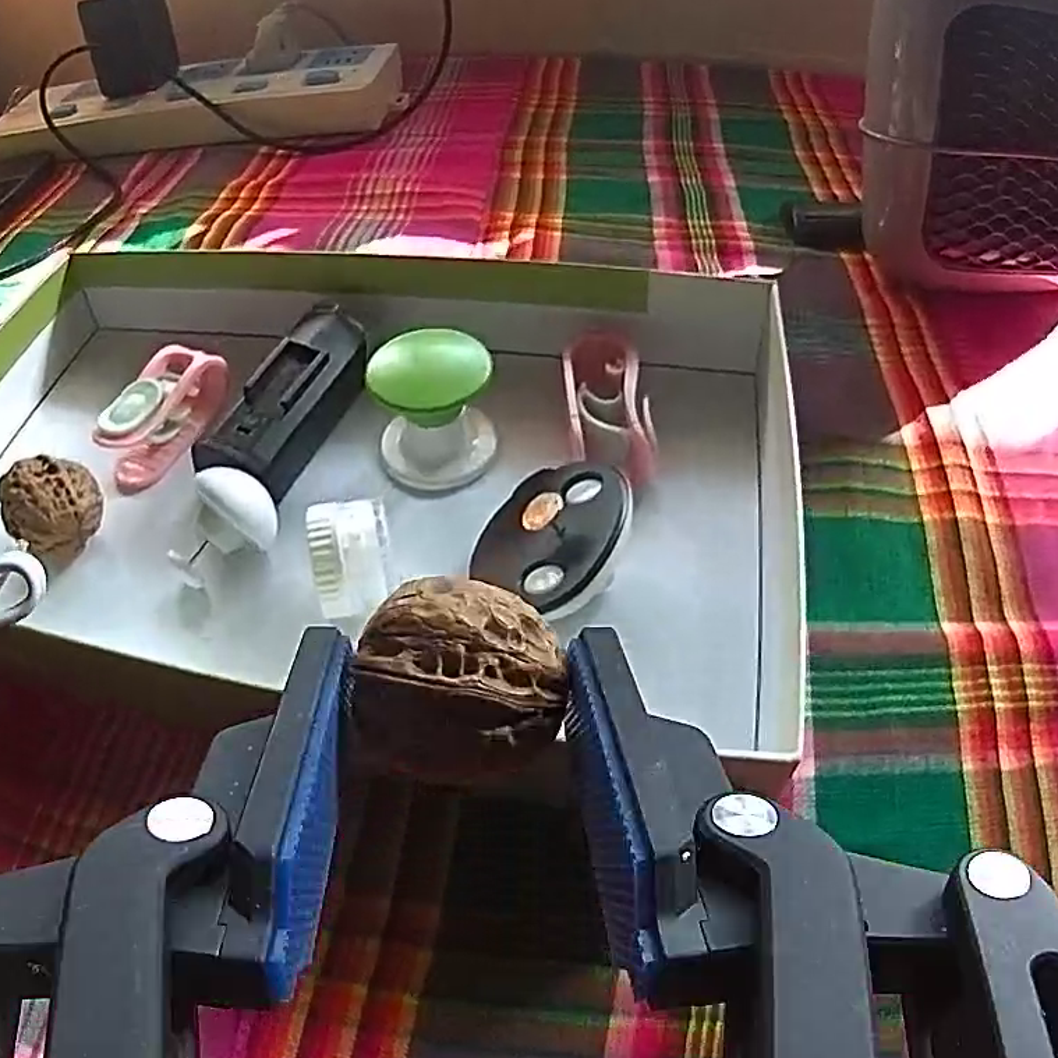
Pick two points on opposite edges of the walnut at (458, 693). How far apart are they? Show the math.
Physical size ≈ 2.9 cm
Edges: (450, 785), (470, 578)
Size in pixels = sqrt((470 - 450)^2 + (785 - 578)^2) = 208 px
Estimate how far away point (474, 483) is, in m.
0.234
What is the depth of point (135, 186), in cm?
40.9
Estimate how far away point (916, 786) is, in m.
0.157
